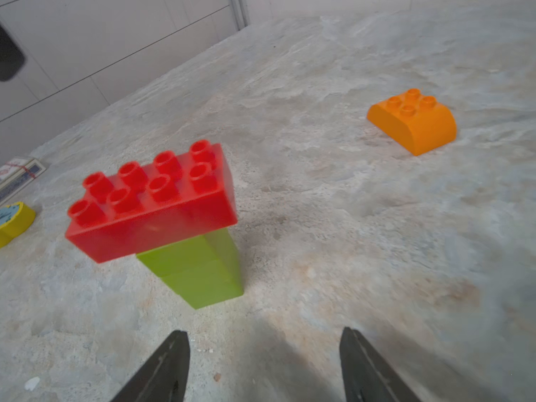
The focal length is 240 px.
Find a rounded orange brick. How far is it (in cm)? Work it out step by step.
Position in the image: (413, 124)
Endpoints: (388, 98), (446, 143)
Apparent size = sqrt((446 - 388)^2 + (143 - 98)^2) = 73 px
Actual size: about 5.3 cm
Distance from the camera = focal length * actual size / apparent size = 240 * 5.3 / 73 = 17.4 cm
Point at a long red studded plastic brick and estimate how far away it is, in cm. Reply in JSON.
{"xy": [153, 202], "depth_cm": 8.8}
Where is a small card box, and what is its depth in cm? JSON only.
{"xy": [1, 181], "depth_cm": 32.2}
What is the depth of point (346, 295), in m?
0.128
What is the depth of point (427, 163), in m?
0.172
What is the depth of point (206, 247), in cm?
10.6
